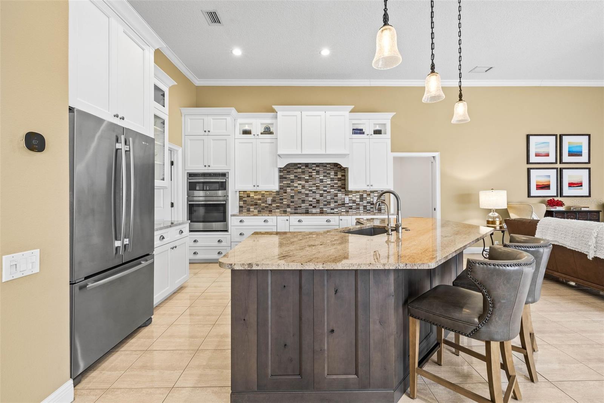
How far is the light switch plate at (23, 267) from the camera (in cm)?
147.9
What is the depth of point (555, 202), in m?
5.516
